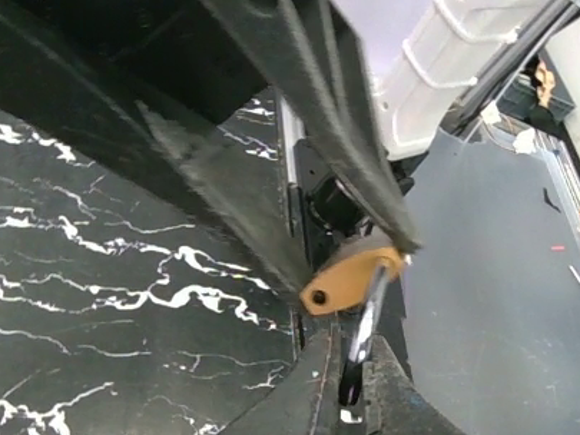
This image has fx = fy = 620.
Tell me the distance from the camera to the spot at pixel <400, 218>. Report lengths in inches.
6.7 inches
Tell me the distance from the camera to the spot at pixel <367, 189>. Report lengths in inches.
6.6 inches
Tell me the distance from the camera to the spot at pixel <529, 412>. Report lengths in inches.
25.8 inches
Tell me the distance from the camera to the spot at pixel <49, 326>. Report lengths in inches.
18.6 inches
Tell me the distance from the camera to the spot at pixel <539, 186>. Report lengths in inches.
37.7 inches
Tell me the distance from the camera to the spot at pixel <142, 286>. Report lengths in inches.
20.8 inches
